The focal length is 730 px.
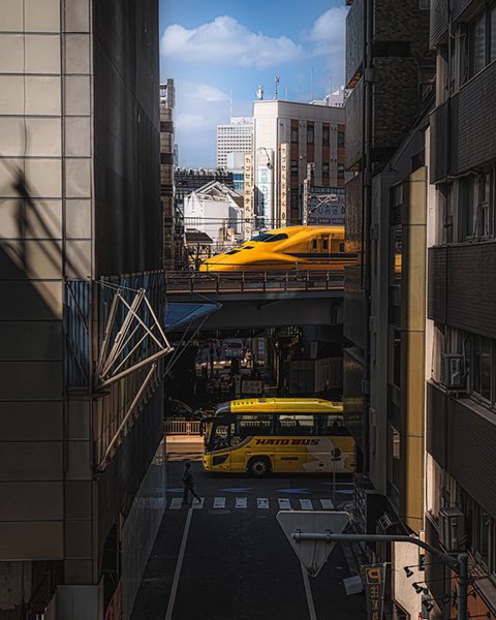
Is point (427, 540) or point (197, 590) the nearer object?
point (427, 540)

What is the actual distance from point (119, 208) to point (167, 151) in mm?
34564

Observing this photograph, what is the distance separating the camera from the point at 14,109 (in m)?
12.1

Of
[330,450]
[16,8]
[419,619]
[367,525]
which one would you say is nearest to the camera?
[16,8]

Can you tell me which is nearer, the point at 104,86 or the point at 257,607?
the point at 104,86

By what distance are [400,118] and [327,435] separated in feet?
47.1

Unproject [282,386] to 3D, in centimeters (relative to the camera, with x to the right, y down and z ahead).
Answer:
(219, 487, 4647)

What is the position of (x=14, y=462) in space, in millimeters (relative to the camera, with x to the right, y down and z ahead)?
(-3935, 2574, 12406)

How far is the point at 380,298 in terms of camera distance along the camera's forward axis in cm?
1742

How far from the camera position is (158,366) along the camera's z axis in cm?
2203

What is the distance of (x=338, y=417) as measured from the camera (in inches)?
1162

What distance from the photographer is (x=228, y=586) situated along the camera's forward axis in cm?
1927

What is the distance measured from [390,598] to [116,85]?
13.2 metres

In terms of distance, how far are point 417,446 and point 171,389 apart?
33597mm

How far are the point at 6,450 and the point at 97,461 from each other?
5.00ft

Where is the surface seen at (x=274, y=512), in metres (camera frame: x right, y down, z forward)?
(0.92, 7.03, 25.56)

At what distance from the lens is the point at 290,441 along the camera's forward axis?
97.6 ft

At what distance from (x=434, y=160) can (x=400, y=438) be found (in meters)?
5.52

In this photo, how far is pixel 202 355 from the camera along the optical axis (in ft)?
247

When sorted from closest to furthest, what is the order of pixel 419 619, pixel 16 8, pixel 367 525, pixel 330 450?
pixel 16 8
pixel 419 619
pixel 367 525
pixel 330 450

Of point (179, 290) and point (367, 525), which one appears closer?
point (367, 525)

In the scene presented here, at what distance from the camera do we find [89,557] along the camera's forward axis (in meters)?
12.6

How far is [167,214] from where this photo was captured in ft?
175
